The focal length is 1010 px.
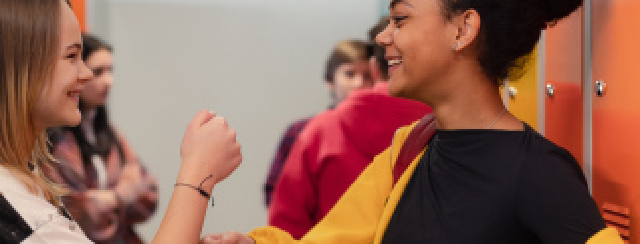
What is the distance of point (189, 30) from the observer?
5.75 meters

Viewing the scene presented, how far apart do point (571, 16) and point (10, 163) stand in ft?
3.53

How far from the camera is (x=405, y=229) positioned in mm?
1655

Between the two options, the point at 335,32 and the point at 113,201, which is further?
the point at 335,32

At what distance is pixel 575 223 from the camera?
1.47 metres

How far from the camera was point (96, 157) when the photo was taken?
12.4ft

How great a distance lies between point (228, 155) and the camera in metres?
1.60

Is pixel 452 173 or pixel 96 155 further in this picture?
pixel 96 155

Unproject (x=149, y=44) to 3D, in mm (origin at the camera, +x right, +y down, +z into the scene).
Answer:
(-974, -441, 5766)

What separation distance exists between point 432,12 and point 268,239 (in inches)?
19.7

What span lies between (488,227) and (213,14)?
14.3 ft

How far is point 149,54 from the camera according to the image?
5766mm

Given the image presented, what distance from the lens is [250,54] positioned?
18.9ft

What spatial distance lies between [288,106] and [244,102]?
9.9 inches

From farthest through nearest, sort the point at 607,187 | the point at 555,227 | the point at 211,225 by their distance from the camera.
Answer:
the point at 211,225
the point at 607,187
the point at 555,227

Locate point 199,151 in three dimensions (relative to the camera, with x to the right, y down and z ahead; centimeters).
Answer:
(-19, 5, 156)

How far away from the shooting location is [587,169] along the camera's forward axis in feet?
6.12

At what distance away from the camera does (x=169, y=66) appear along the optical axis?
5.75 meters

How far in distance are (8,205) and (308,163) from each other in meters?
1.68

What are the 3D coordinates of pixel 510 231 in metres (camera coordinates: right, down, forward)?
(0.29, 0.17, 1.54)

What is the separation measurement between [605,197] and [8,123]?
1.02m

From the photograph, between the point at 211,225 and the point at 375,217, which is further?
the point at 211,225

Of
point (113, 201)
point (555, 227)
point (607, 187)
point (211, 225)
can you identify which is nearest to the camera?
point (555, 227)
